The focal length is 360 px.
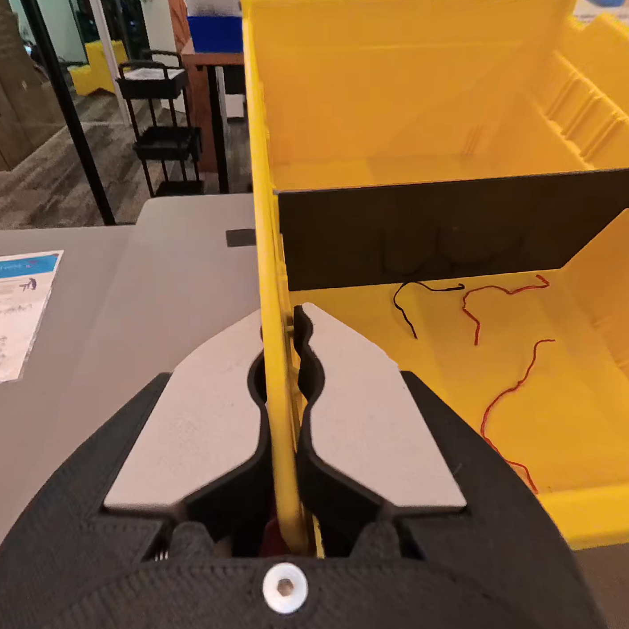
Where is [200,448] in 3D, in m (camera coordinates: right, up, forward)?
(-0.024, -0.028, 0.069)

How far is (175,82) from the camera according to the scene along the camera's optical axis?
167.8 cm

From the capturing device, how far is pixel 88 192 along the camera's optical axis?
2.34 meters

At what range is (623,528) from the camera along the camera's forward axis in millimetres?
117

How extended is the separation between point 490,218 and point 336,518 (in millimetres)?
184

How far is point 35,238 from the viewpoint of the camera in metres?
0.59

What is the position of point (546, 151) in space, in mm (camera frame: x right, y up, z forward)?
(153, 106, 262)

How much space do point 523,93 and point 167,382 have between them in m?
0.32

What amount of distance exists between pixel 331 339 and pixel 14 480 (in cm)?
34.6

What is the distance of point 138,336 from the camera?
1.201 ft

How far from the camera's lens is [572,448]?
0.18 m

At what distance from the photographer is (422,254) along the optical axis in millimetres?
219

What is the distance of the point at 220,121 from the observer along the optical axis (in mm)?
1826

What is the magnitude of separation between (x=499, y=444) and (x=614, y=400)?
0.232 feet

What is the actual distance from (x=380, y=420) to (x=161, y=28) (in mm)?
4755

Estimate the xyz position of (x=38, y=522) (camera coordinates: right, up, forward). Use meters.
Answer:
(-0.047, -0.035, 0.054)

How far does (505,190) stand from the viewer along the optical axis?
18.8 centimetres

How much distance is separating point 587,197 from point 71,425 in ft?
1.26
